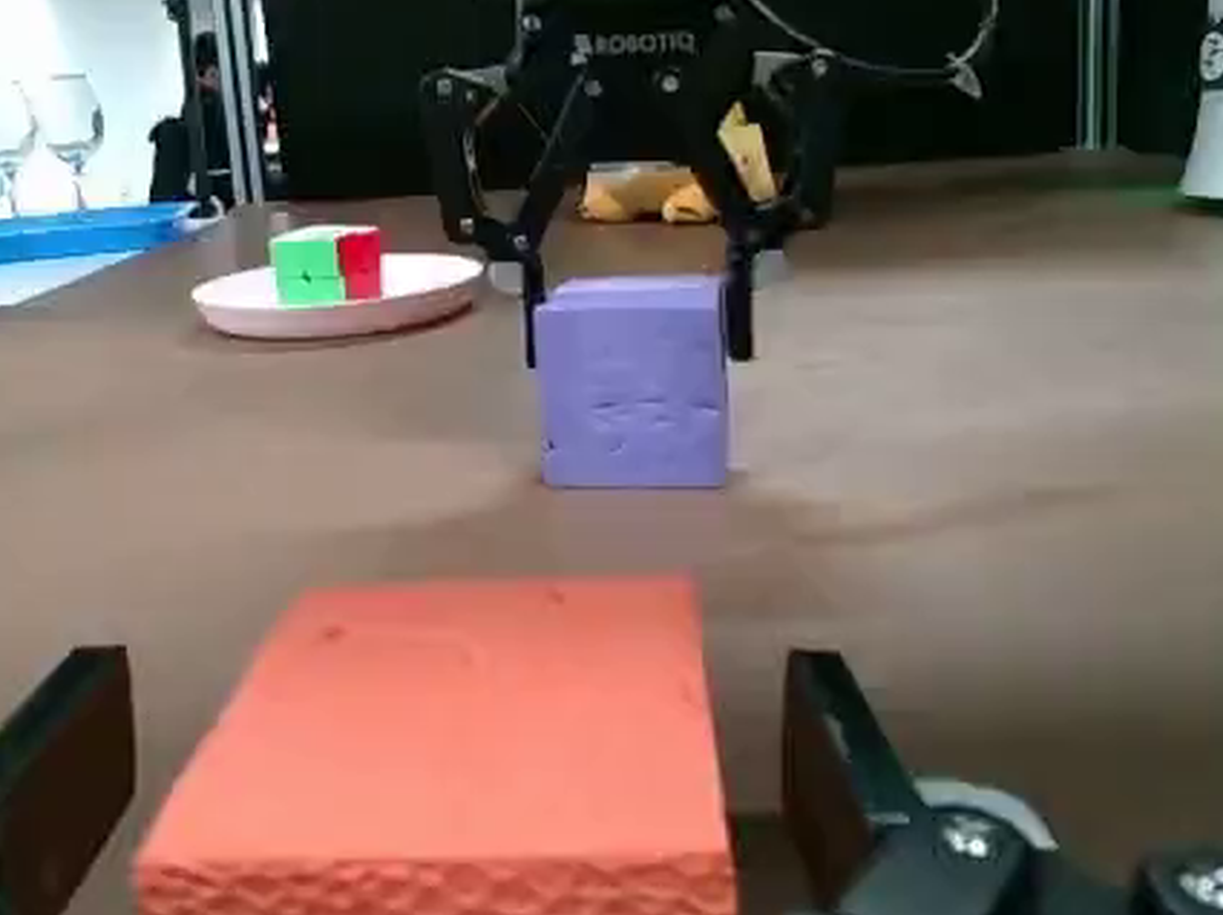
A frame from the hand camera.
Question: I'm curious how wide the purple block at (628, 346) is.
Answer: About 6.0 cm

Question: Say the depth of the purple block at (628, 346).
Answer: About 35.9 cm

